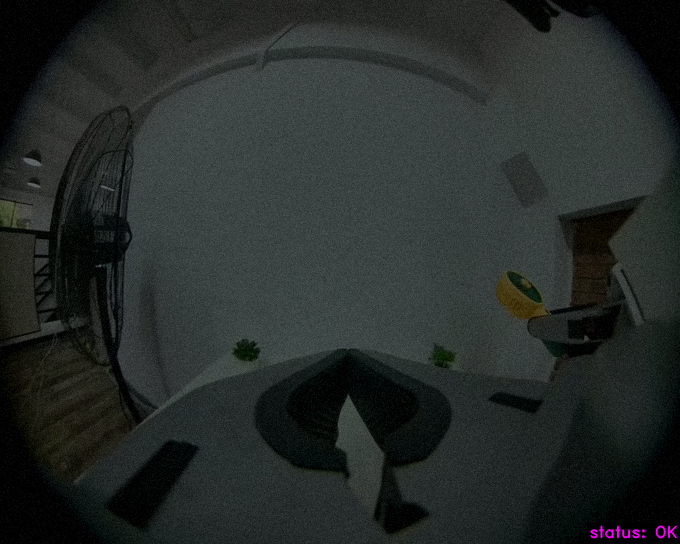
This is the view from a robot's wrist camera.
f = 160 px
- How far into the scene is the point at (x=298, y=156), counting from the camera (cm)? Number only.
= 42.7
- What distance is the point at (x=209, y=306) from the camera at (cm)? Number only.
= 42.1
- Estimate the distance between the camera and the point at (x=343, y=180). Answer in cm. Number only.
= 43.5
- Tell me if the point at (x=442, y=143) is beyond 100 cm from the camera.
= no
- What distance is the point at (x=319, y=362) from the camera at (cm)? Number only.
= 9.0
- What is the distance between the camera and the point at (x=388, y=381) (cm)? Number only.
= 6.9
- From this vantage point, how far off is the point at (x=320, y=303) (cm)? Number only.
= 43.8
